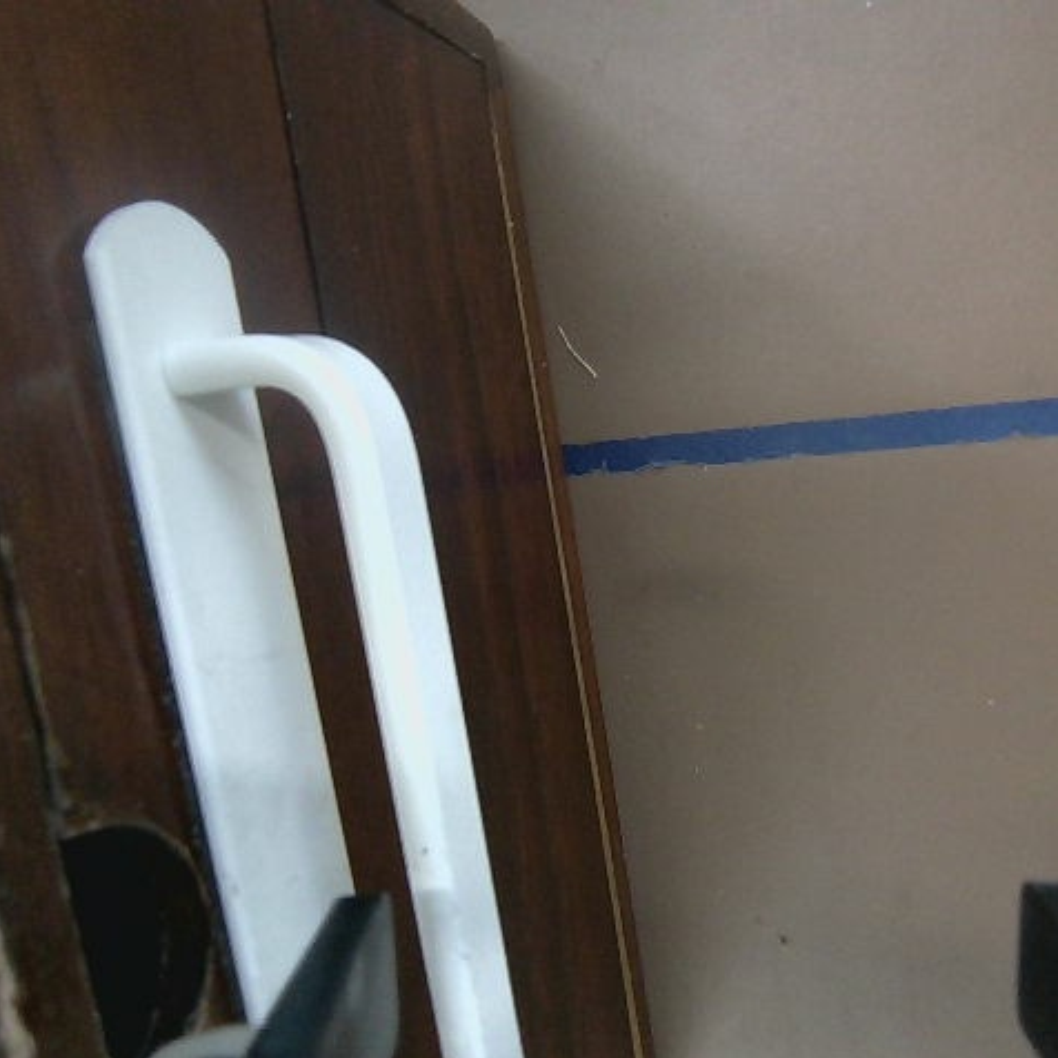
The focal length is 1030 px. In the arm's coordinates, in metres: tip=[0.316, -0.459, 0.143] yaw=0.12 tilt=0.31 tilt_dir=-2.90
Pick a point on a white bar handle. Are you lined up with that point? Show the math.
White bar handle: at (185, 367)
Spot straight below the gripper: (817, 670)
Offset right in the image ≈ -0.069 m
Offset up in the image ≈ 0.086 m
Image right, in the arm's axes = (cos(yaw), sin(yaw)) = (cos(0.12), sin(0.12)) = (0.993, 0.120)
Image up, in the arm's axes = (-sin(yaw), cos(yaw)) = (-0.120, 0.993)
Move = offset right × image right + offset up × image up = -0.069 × (0.993, 0.120) + 0.086 × (-0.120, 0.993) = (-0.079, 0.077) m
Goal = tip + move = (0.316, -0.459) + (-0.079, 0.077) = (0.237, -0.382) m
Distance to move = √((-0.079)² + 0.077²) = 0.110 m
Lined up (within 0.02 m)? 0.110 ≥ 0.02, so no
